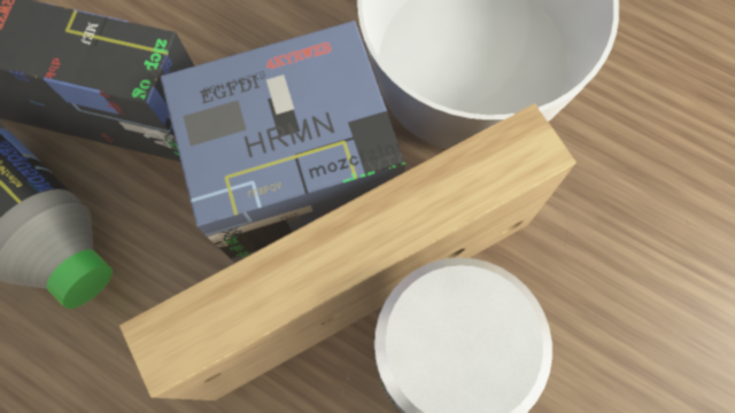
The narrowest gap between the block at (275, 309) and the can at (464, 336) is 1 cm.
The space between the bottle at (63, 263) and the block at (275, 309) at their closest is 5 cm.
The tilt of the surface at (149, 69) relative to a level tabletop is 0°.
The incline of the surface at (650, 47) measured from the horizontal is 0°.
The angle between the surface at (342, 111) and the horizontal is 0°.
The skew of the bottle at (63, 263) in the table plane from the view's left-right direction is 42°.
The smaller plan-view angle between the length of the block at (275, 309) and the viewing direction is 66°.
